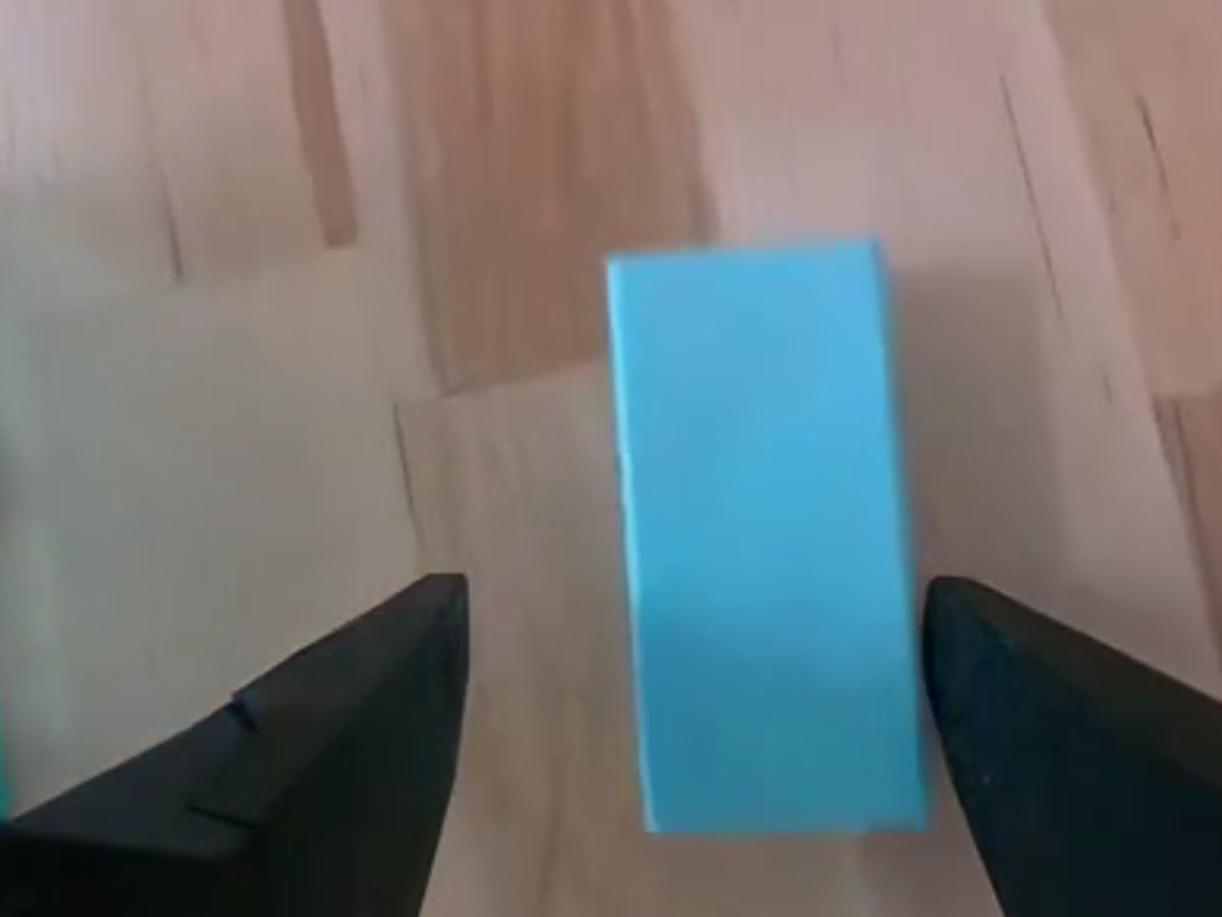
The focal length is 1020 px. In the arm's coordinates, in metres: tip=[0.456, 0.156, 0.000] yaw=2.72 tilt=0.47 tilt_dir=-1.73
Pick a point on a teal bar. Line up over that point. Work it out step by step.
Teal bar: pixel (770, 534)
Going straight down, the gripper lands at: (715, 628)
Offset right in the image: about 0.006 m
Offset up in the image: about 0.010 m
Image right, in the arm's axes = (cos(yaw), sin(yaw)) = (cos(2.72), sin(2.72)) = (-0.912, 0.409)
Image up, in the arm's axes = (-sin(yaw), cos(yaw)) = (-0.409, -0.912)
Move = offset right * image right + offset up * image up = 0.006 * (-0.912, 0.409) + 0.010 * (-0.409, -0.912) = (-0.010, -0.007) m
Target = tip + move = (0.456, 0.156) + (-0.010, -0.007) = (0.446, 0.149) m
Distance to move = sqrt((-0.010)^2 + (-0.007)^2) = 0.012 m
Already lined up (within 0.02 m)? 0.012 < 0.02, so yes
